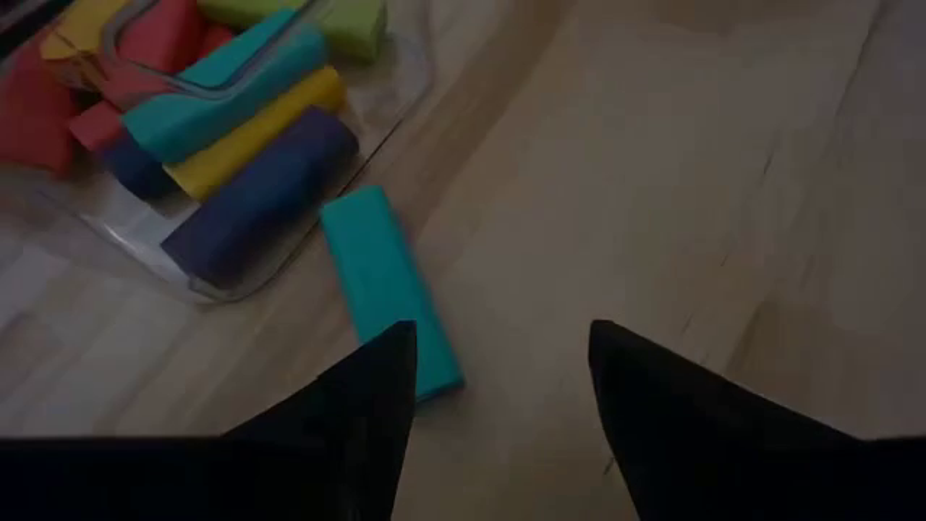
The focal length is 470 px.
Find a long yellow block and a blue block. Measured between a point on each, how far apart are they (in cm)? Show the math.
Long yellow block: pixel (207, 171), depth ≈ 17.4 cm
Blue block: pixel (384, 287), depth ≈ 15.0 cm
Gap in the image plane ≈ 8.2 cm
Depth gap = 17.4 − 15.0 = 2.4 cm
Distance = √(gap in the image plane² + depth gap²) = √(8.2² + 2.4²) = 8.5 cm
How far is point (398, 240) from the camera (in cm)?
15.8
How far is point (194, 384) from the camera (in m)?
0.159
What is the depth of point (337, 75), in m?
0.192
